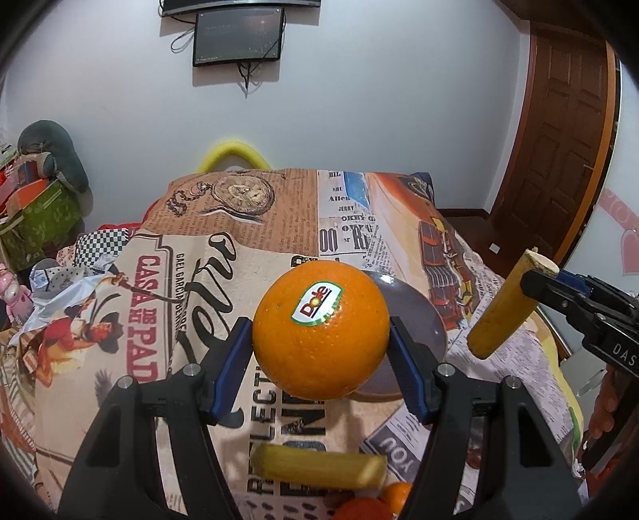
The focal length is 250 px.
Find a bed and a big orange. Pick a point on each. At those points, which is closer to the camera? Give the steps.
Bed: pixel (248, 248), depth ≈ 37.6 cm
Big orange: pixel (319, 332), depth ≈ 8.5 cm
Compare the depths: 8.5 < 37.6
Answer: big orange
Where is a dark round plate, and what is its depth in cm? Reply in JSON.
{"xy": [415, 320], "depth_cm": 29.7}
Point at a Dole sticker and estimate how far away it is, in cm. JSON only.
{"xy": [315, 306], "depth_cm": 9.0}
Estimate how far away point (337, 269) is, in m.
0.10
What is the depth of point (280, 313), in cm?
9.2
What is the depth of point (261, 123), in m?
1.05
